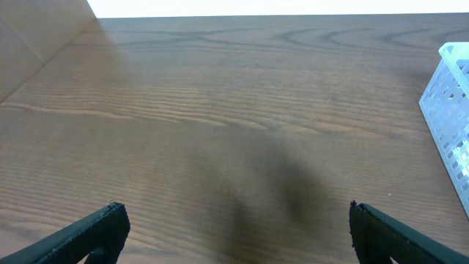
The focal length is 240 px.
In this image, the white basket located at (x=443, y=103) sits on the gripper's right.
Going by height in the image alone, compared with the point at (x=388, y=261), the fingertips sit higher.
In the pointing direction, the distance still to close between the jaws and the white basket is 203mm.
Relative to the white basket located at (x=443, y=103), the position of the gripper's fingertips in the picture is lower.
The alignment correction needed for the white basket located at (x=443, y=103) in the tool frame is 253mm right and 22mm down.
